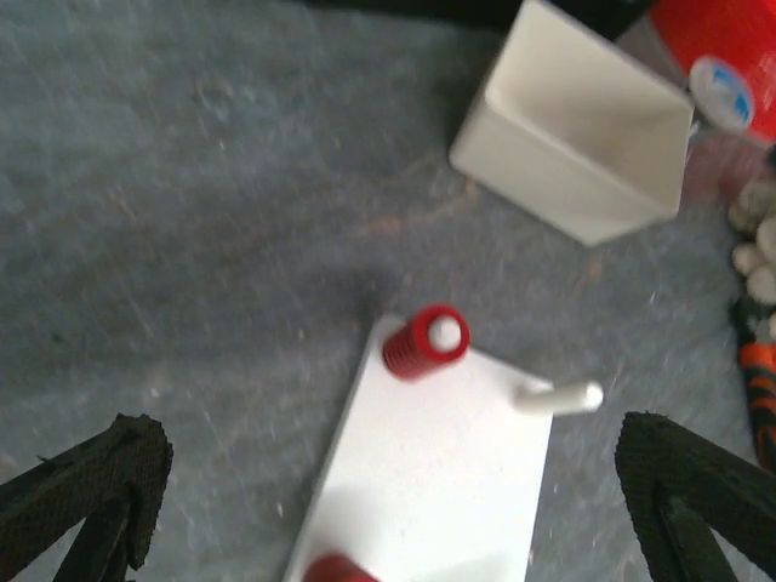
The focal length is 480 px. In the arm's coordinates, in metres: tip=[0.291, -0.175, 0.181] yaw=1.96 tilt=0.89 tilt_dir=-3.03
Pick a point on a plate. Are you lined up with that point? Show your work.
Plate: pixel (437, 473)
Spot straight below the gripper: (298, 484)
Offset right in the image: about 0.074 m
Offset up in the image: about 0.005 m
Image right, in the arm's axes = (cos(yaw), sin(yaw)) = (cos(1.96), sin(1.96)) = (-0.379, 0.925)
Image up, in the arm's axes = (-sin(yaw), cos(yaw)) = (-0.925, -0.379)
Move = offset right * image right + offset up * image up = 0.074 * (-0.379, 0.925) + 0.005 * (-0.925, -0.379) = (-0.033, 0.067) m
Target = tip + move = (0.291, -0.175) + (-0.033, 0.067) = (0.258, -0.108) m
Distance to move = sqrt((-0.033)^2 + 0.067^2) = 0.075 m
Lined up (within 0.02 m)? 0.075 >= 0.02, so no
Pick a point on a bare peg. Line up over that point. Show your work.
Bare peg: pixel (558, 397)
Spot straight below the gripper: (298, 484)
Offset right in the image: about 0.131 m
Offset up in the image: about 0.043 m
Image right, in the arm's axes = (cos(yaw), sin(yaw)) = (cos(1.96), sin(1.96)) = (-0.379, 0.925)
Image up, in the arm's axes = (-sin(yaw), cos(yaw)) = (-0.925, -0.379)
Move = offset right * image right + offset up * image up = 0.131 * (-0.379, 0.925) + 0.043 * (-0.925, -0.379) = (-0.089, 0.105) m
Target = tip + move = (0.291, -0.175) + (-0.089, 0.105) = (0.202, -0.070) m
Distance to move = sqrt((-0.089)^2 + 0.105^2) = 0.138 m
Lined up to begin with (within 0.02 m)? 0.138 >= 0.02, so no
